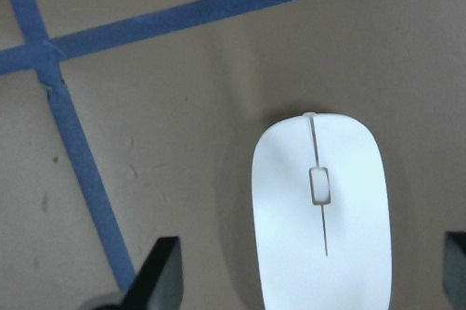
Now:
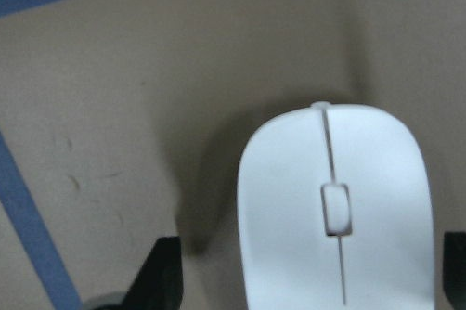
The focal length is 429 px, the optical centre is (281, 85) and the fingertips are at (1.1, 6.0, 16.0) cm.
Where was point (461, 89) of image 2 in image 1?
[408, 104]
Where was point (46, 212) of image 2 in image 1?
[111, 192]
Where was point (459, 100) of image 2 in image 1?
[407, 112]
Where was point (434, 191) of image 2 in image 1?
[391, 177]
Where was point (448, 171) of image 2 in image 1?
[402, 162]
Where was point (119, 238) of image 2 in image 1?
[163, 213]
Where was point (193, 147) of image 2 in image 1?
[220, 144]
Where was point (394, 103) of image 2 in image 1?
[361, 113]
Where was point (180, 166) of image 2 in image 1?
[210, 158]
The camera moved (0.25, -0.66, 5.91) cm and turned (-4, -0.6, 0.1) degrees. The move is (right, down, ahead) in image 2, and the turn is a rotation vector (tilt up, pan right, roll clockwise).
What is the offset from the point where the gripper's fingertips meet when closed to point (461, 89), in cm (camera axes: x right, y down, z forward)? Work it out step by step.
Match in image 1: (408, 104)
Lens distortion: small
Without the rotation = (408, 104) rotated by (4, 0.6, -0.1) degrees = (413, 74)
Disparity in x = 413 - 461 = -48 px
Pixels from centre = 413 - 281 = 132 px
Depth = (focal length * move right - pixels from centre * move ahead) / disparity = (429 * 0.25 - 132 * 5.91) / (-48) = (107.25 - 780.12) / (-48) = -672.87 / (-48) = 14.0 cm
Right of the camera = (x - centre x) * depth / focal length = (461 - 281) * 14.0 / 429 = 5.9 cm
Down from the camera = (y - centre y) * depth / focal length = (89 - 85) * 14.0 / 429 = 0.1 cm
From the fingertips = (right, down, depth) - fingertips = (5.9, 0.1, 14.0) - (1.1, 6.0, 16.0) = (4.8, -5.9, -2.0) cm
If I closed now, would that point be between the fingertips? no
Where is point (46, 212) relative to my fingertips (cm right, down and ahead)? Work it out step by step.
Match in image 1: (111, 192)
Lens distortion: small
Without the rotation = (111, 192) rotated by (4, 0.6, -0.1) degrees = (119, 161)
Disparity in x = 119 - 46 = 73 px
Pixels from centre = 119 - 281 = -162 px
Depth = (focal length * move right - pixels from centre * move ahead) / disparity = (429 * 0.25 - (-162) * 5.91) / 73 = (107.25 - (-957.42)) / 73 = 1064.67 / 73 = 14.6 cm
Right of the camera = (x - centre x) * depth / focal length = (46 - 281) * 14.6 / 429 = -8.0 cm
Down from the camera = (y - centre y) * depth / focal length = (212 - 85) * 14.6 / 429 = 4.3 cm
From the fingertips = (right, down, depth) - fingertips = (-8.0, 4.3, 14.6) - (1.1, 6.0, 16.0) = (-9.1, -1.7, -1.4) cm
If I closed now, would that point be between the fingertips? no
